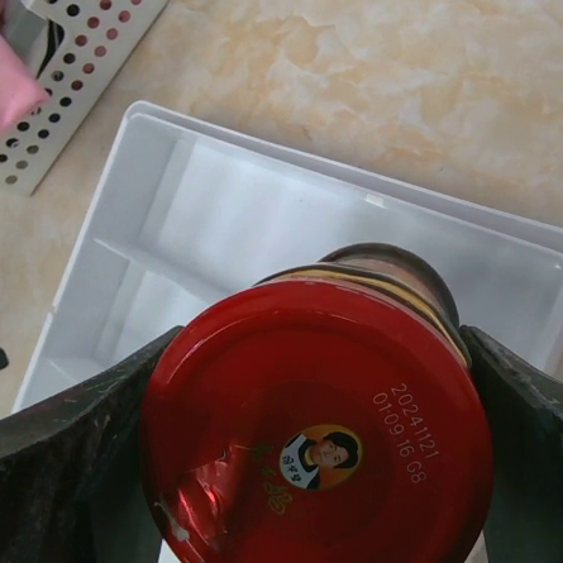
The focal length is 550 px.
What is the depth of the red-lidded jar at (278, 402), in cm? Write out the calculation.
Physical size: about 6.0 cm
Endpoints: (144, 402), (478, 402)
Size in the image = 478 - 144 = 334 px
Depth = focal length * physical size / size in the image = 550 * 6.0 / 334 = 9.9 cm
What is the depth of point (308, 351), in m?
0.095
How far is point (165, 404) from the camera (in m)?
0.099
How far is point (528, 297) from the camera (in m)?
0.241
